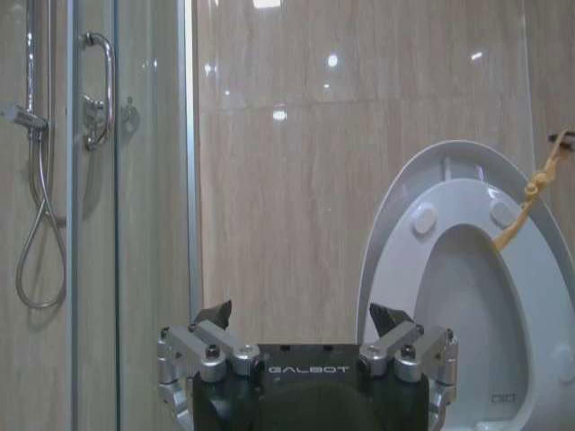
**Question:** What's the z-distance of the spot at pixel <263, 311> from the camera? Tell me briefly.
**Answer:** Looks like 885 millimetres.

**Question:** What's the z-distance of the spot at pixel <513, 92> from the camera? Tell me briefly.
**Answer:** Looks like 924 millimetres.

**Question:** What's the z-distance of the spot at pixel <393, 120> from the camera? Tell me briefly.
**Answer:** Looks like 935 millimetres.

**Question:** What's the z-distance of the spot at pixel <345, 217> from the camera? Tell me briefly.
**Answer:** Looks like 914 millimetres.

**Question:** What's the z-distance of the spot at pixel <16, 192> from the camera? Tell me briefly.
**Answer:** Looks like 928 millimetres.

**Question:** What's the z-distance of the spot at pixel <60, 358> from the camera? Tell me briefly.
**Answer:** Looks like 873 millimetres.

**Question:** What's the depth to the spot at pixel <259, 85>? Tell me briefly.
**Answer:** The camera is 956 millimetres from the spot at pixel <259, 85>.

